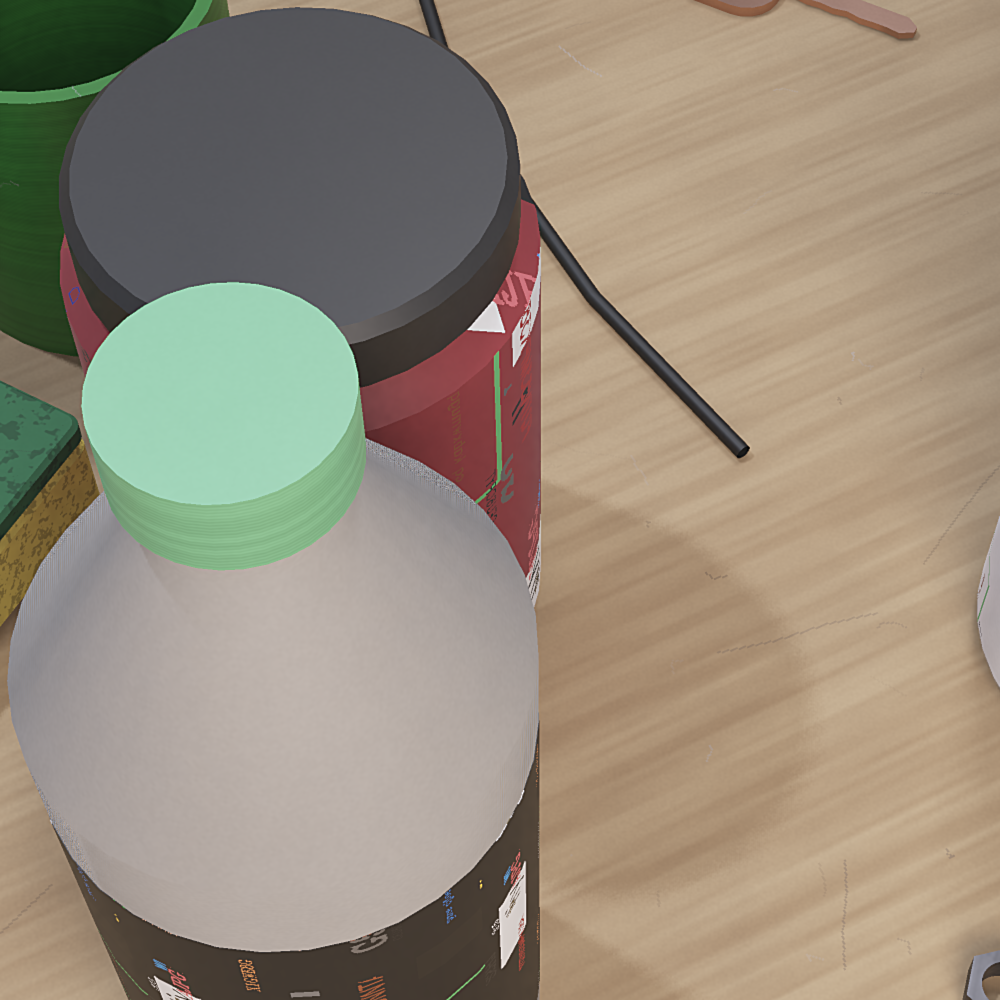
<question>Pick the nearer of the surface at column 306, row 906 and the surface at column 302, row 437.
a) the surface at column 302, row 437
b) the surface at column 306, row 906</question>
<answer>a)</answer>
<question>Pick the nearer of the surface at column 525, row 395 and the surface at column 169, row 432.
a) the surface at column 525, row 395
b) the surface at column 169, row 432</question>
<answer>b)</answer>
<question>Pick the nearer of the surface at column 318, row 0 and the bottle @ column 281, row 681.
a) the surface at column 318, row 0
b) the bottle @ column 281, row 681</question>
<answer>b)</answer>
